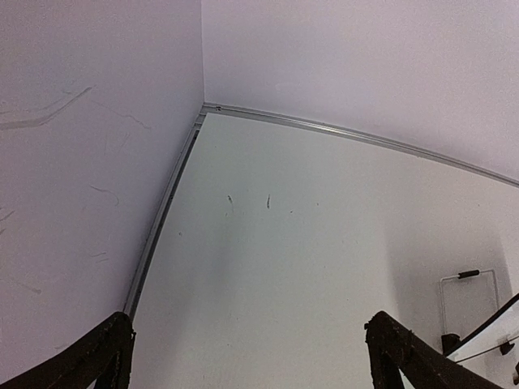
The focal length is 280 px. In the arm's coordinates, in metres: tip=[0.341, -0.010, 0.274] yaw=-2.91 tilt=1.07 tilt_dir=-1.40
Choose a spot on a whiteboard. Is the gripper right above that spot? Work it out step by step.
Whiteboard: at (300, 232)
Where the gripper would land: (230, 351)
Offset right in the picture ≈ 0.102 m
Offset up in the picture ≈ 0.177 m
Picture right, in the arm's axes = (cos(yaw), sin(yaw)) = (cos(-2.91), sin(-2.91)) = (-0.973, -0.230)
Picture up, in the arm's axes = (-sin(yaw), cos(yaw)) = (0.230, -0.973)
Move = offset right · picture right + offset up · picture up = 0.102 · (-0.973, -0.230) + 0.177 · (0.230, -0.973) = (-0.059, -0.196) m
New position = tip + move = (0.341, -0.010) + (-0.059, -0.196) = (0.282, -0.206) m
Distance to move = √((-0.059)² + (-0.196)²) = 0.205 m
Lined up (within 0.02 m)? 0.205 ≥ 0.02, so no
